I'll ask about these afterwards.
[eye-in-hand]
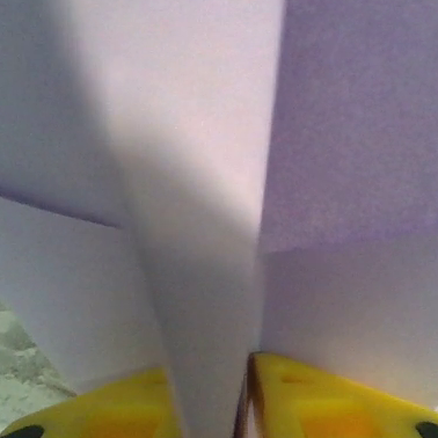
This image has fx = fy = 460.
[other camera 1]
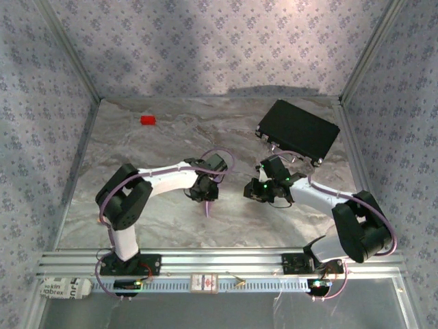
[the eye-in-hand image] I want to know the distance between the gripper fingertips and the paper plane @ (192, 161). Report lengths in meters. 0.046 m
